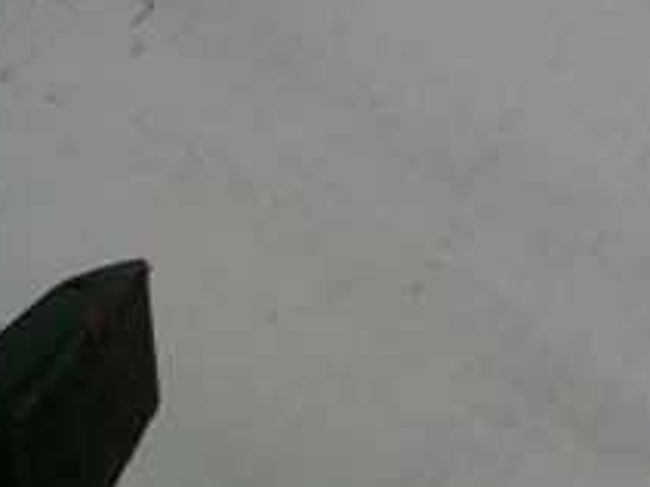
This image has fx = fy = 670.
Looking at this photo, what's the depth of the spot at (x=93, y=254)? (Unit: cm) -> The spot at (x=93, y=254) sits about 26.6 cm away.
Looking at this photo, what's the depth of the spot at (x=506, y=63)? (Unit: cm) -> The spot at (x=506, y=63) sits about 26.8 cm away.
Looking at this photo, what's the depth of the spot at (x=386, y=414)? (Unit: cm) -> The spot at (x=386, y=414) sits about 24.6 cm away.
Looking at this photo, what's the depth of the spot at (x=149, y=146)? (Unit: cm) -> The spot at (x=149, y=146) sits about 27.2 cm away.
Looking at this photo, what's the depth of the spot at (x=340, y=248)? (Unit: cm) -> The spot at (x=340, y=248) sits about 25.9 cm away.
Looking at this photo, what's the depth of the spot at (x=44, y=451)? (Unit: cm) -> The spot at (x=44, y=451) sits about 7.0 cm away.
